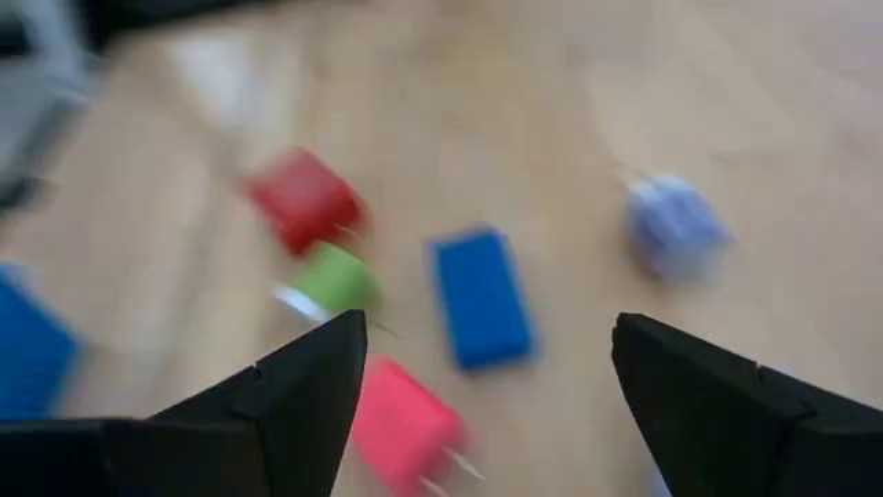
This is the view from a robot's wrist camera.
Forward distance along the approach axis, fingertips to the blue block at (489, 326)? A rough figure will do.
about 7 centimetres

